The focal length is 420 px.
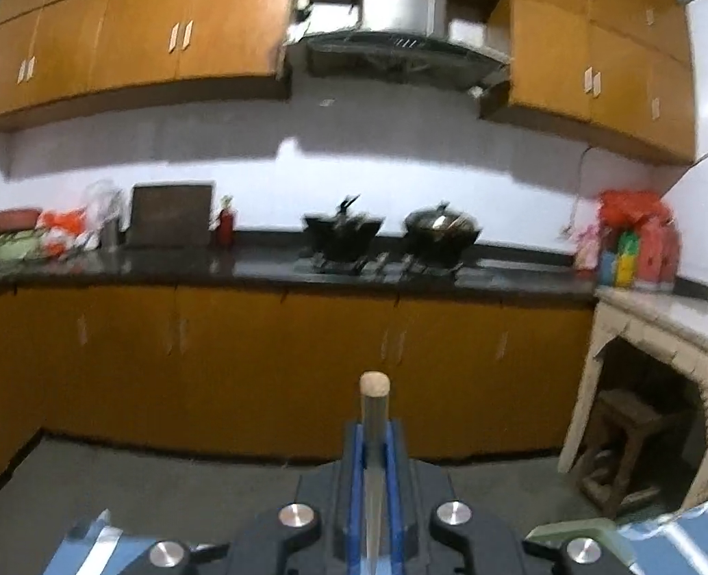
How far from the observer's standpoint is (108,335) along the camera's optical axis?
1353 millimetres

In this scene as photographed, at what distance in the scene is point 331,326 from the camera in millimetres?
1406

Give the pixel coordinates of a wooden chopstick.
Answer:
[373,403]

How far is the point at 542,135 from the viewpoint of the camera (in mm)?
1866

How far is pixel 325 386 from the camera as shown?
1.453 metres

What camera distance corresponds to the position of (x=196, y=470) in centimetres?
143.8

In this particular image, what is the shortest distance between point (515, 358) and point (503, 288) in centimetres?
27.4

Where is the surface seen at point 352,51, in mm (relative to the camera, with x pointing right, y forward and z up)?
(-16, 1396, 884)

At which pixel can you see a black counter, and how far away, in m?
(237, 266), 1.483 m

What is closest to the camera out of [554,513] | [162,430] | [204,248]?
[554,513]

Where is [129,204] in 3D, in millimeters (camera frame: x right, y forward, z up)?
(-1076, 1794, 421)

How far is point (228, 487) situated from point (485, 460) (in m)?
1.056

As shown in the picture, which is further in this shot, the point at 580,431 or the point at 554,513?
the point at 580,431

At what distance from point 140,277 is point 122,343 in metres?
0.262

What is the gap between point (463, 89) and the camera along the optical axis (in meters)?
1.774

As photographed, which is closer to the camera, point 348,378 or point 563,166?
point 348,378

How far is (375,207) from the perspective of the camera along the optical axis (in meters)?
1.890

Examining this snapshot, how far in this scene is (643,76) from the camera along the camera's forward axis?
1.459m

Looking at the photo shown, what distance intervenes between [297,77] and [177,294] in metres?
1.118
